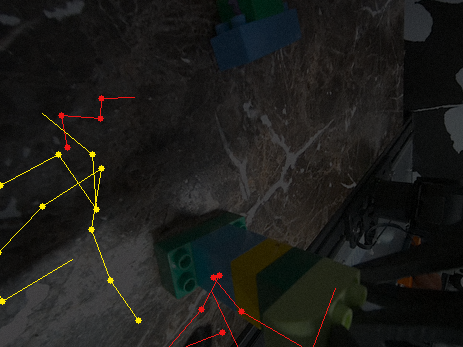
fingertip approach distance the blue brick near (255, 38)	12.0 cm
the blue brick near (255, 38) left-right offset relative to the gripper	0.7 cm left
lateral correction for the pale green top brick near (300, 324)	Right
